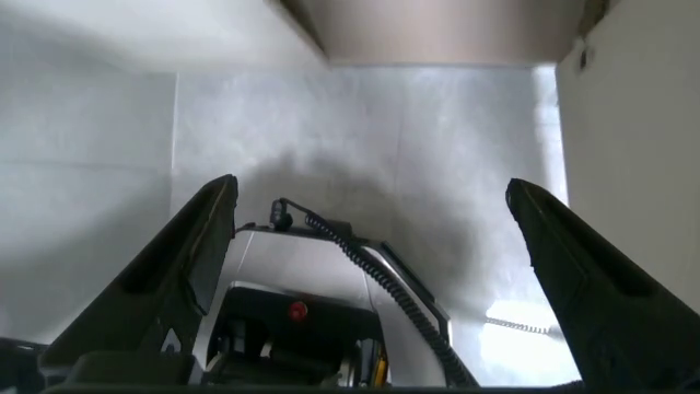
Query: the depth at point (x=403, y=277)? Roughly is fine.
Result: Looks like 53 centimeters.
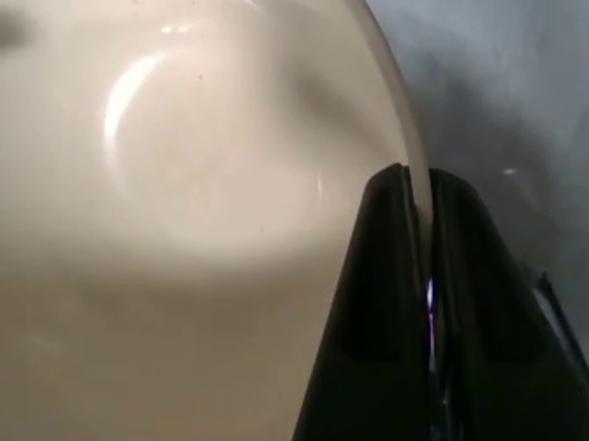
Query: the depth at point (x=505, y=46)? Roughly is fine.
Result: Looks like 59 centimeters.
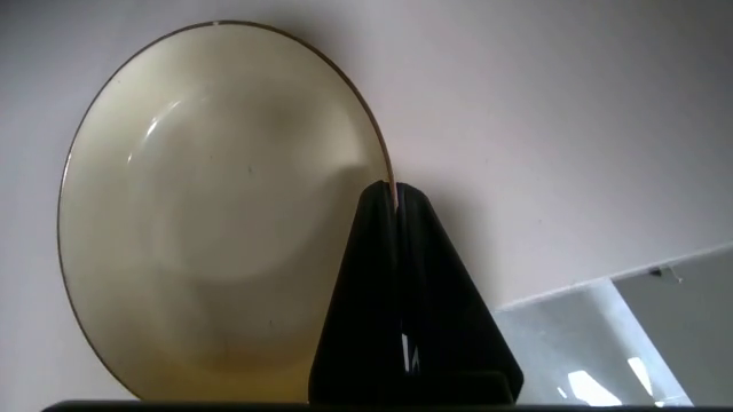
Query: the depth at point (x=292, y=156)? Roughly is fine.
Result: Looks like 16 centimeters.
